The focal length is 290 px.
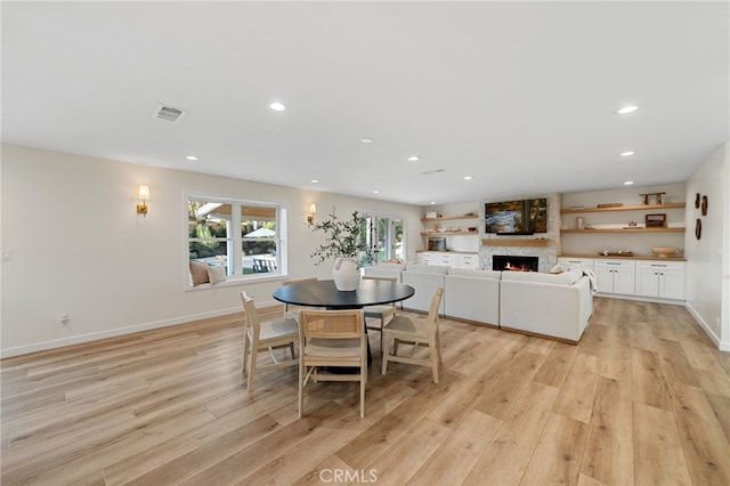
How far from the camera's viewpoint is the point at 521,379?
2756 mm

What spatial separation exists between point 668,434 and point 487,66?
9.02 feet

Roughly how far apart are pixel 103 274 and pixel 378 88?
433 cm

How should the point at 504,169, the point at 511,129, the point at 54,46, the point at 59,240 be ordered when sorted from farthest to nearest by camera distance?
the point at 504,169 → the point at 59,240 → the point at 511,129 → the point at 54,46

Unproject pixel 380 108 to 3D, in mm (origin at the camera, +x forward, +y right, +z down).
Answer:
(2422, 129, -1120)

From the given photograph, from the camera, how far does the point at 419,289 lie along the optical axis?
199 inches

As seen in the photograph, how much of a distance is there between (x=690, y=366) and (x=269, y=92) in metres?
4.79

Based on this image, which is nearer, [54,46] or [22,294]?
[54,46]

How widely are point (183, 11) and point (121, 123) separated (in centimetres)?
195

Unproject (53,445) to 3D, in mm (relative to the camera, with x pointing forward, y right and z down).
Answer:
(1900, -2046, 1328)

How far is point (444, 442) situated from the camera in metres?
1.92

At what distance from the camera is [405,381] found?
273 centimetres

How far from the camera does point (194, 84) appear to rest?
204 cm

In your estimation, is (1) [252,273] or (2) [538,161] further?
(1) [252,273]

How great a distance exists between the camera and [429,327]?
2.74m

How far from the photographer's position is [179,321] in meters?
4.52

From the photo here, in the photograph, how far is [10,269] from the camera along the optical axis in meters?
3.32

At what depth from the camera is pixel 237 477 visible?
1.64m

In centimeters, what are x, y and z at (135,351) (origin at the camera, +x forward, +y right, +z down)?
(341, -270, 128)

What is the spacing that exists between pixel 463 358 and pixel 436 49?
9.65ft

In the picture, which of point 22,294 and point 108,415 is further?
point 22,294

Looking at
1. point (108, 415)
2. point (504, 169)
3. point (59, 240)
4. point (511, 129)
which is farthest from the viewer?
point (504, 169)

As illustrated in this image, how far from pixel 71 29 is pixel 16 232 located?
326cm
